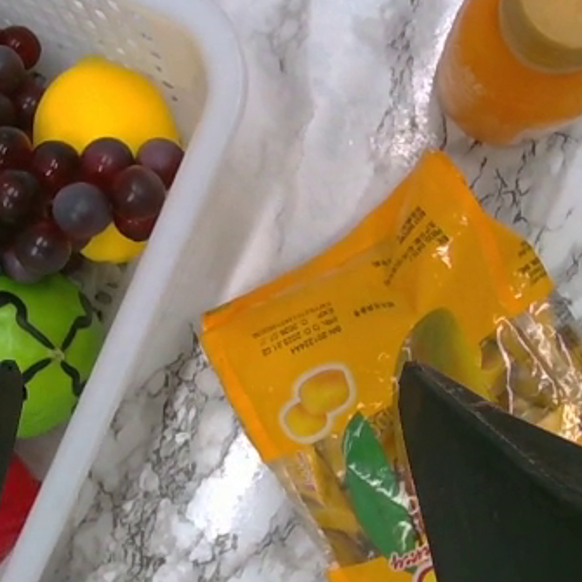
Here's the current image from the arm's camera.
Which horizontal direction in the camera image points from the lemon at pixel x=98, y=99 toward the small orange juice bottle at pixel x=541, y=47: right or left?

right

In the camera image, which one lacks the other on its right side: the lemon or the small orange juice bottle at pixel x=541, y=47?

the small orange juice bottle

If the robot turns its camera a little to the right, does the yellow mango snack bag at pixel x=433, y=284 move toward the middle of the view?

yes

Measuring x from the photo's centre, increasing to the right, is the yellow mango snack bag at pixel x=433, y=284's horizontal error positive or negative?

positive

